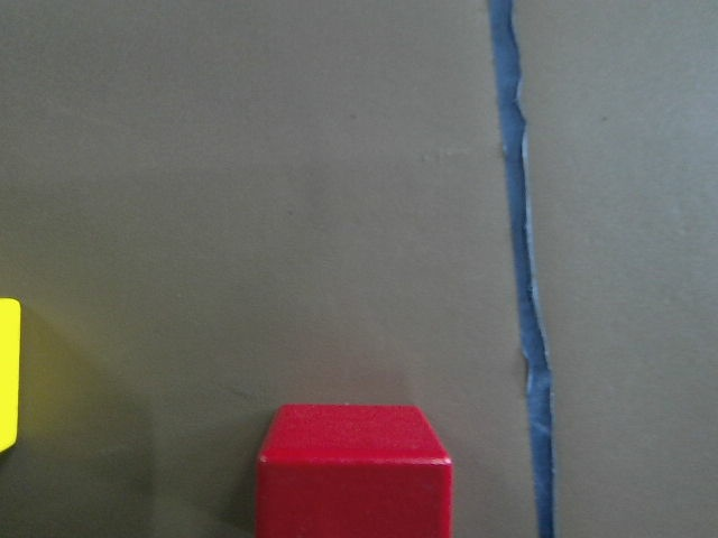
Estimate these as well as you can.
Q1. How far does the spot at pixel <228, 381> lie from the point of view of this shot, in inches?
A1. That's 7.1 inches.

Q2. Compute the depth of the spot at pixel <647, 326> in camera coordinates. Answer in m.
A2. I'd say 0.190 metres.

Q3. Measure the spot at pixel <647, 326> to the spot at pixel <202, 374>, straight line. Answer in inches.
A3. Straight line: 6.3 inches.

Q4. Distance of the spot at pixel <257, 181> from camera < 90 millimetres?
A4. no

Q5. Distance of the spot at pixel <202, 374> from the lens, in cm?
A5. Looks like 18.0 centimetres.

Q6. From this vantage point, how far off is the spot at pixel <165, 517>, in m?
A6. Around 0.178 metres.

